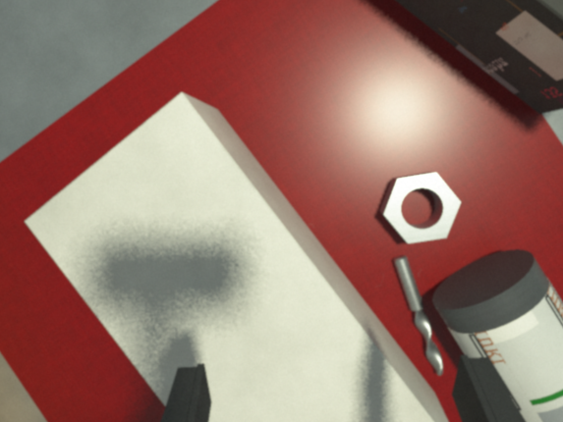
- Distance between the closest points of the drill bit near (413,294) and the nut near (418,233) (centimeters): 1.0
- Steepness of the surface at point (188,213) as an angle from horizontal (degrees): 0
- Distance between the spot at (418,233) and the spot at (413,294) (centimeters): 4.2
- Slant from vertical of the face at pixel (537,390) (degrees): 72
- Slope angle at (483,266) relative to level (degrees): 90
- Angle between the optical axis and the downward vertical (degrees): 8
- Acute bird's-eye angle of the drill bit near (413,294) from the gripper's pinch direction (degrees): 73
